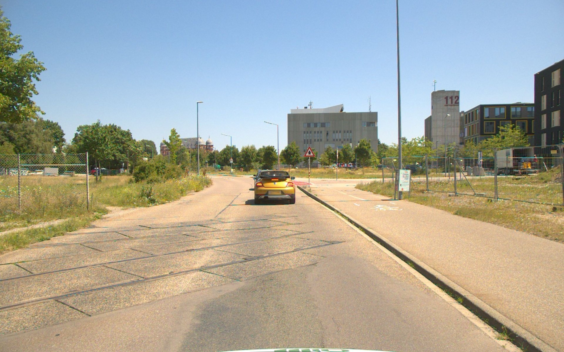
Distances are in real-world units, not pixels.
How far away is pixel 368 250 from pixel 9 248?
6.87 m

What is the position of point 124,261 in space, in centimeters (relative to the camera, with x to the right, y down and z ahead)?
(-279, 145, 816)

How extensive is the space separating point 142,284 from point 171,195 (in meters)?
18.2

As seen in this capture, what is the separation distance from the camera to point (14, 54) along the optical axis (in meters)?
16.2

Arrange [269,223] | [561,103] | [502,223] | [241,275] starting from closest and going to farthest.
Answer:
[241,275] → [502,223] → [269,223] → [561,103]

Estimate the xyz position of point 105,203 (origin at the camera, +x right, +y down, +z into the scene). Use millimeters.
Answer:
(-7945, 1255, 20838)

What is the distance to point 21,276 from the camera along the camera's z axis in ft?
23.6

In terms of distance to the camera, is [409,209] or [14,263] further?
[409,209]

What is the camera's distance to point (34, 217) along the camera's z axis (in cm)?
1530

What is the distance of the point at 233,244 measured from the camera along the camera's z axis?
9.85m

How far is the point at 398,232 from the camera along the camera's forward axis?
1073 centimetres

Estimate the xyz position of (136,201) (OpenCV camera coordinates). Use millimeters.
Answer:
(-6396, 1141, 20218)

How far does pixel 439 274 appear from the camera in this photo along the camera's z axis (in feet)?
21.4

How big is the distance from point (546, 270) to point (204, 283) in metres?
4.79

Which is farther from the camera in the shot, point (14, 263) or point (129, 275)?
point (14, 263)

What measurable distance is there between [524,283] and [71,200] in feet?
48.0

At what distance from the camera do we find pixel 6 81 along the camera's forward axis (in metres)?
16.0

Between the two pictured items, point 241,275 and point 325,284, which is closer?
point 325,284

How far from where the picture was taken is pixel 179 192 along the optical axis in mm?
28179

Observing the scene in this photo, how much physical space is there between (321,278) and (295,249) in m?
2.49

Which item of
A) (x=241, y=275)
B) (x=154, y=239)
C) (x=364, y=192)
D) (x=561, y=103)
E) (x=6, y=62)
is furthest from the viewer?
(x=561, y=103)

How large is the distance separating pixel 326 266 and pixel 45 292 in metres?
3.98

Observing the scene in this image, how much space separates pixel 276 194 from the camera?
1961 cm
